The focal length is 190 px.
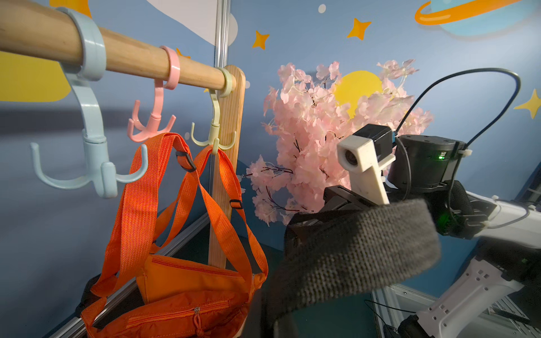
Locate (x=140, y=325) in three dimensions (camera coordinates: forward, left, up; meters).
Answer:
(0.329, 0.222, -0.236)

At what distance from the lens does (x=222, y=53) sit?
2.143 ft

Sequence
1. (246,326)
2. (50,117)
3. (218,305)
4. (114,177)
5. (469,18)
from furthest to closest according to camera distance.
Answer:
(469,18), (218,305), (50,117), (114,177), (246,326)

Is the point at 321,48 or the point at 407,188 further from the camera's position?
the point at 321,48

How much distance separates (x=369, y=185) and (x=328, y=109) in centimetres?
21.8

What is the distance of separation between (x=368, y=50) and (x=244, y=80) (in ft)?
1.447

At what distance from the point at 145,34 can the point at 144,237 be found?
41.2cm

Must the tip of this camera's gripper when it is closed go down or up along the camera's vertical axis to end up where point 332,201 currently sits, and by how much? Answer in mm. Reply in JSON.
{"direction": "up", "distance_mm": 24}

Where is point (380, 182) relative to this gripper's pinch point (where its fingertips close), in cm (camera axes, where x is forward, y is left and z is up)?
(11.5, -12.5, 4.8)

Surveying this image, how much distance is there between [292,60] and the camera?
2.020 feet

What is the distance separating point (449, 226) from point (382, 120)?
0.196 metres

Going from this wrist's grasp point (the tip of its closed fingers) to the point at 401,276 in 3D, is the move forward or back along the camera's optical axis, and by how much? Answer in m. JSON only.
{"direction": "back", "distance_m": 0.039}

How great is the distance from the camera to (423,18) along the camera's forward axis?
497 mm

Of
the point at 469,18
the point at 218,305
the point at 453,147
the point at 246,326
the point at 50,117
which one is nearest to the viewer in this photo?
the point at 246,326

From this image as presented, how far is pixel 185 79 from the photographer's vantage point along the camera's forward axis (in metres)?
0.225

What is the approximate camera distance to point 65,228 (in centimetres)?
35.8

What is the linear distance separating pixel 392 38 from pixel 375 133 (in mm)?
524

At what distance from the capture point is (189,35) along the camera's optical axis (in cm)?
52.5

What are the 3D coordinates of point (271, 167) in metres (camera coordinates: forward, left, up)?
(0.551, -0.011, 0.035)

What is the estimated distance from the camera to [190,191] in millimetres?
351

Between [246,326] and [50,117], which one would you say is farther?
[50,117]

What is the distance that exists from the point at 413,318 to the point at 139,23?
2.947 feet

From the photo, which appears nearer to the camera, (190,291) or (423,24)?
(190,291)

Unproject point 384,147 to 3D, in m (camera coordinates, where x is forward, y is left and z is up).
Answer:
(0.196, -0.122, 0.032)

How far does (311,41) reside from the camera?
585mm

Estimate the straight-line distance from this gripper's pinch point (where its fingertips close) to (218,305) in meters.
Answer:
0.391

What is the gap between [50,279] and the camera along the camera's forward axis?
0.354 m
